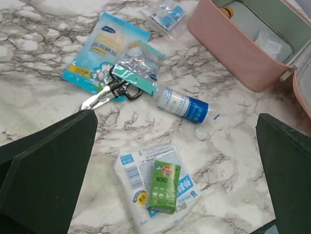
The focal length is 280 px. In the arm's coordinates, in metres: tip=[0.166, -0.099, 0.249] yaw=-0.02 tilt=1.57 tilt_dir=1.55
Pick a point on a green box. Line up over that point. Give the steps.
Green box: pixel (164, 186)
Spot straight below the gripper: (99, 225)
Error right in the image: about 0.065 m
Error up in the image: about 0.043 m
Image right, in the arm's axes = (cos(yaw), sin(yaw)) = (cos(-0.02), sin(-0.02)) = (1.000, -0.020)
Image up, in the arm's axes = (-sin(yaw), cos(yaw)) = (0.020, 1.000)
Move = error right * image right + error up * image up = 0.065 * (1.000, -0.020) + 0.043 * (0.020, 1.000) = (0.066, 0.042) m
New position = tip + move = (0.166, -0.099) + (0.066, 0.042) = (0.232, -0.057) m
Length of the move = sqrt(0.066^2 + 0.042^2) = 0.078 m
Already lined up (within 0.02 m)? 0.078 >= 0.02, so no
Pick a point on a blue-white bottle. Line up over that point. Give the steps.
Blue-white bottle: pixel (182, 105)
Spot straight below the gripper: (99, 225)
Error right in the image: about 0.090 m
Error up in the image: about 0.174 m
Image right, in the arm's axes = (cos(yaw), sin(yaw)) = (cos(-0.02), sin(-0.02)) = (1.000, -0.020)
Image up, in the arm's axes = (-sin(yaw), cos(yaw)) = (0.020, 1.000)
Move = error right * image right + error up * image up = 0.090 * (1.000, -0.020) + 0.174 * (0.020, 1.000) = (0.093, 0.172) m
New position = tip + move = (0.166, -0.099) + (0.093, 0.172) = (0.259, 0.073) m
Length of the move = sqrt(0.093^2 + 0.172^2) = 0.196 m
Already lined up (within 0.02 m)? 0.196 >= 0.02, so no
